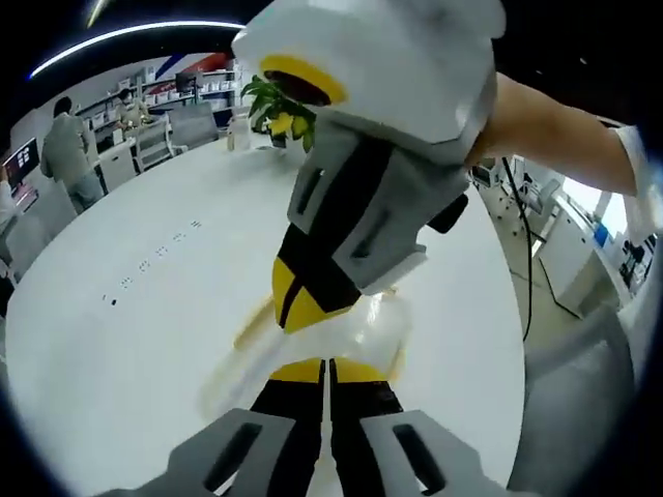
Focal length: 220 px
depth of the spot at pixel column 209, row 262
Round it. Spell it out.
twenty-nine centimetres
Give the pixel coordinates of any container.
column 365, row 323
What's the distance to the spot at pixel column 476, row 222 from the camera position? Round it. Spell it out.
forty-eight centimetres
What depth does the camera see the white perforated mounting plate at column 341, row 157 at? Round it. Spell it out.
not in view
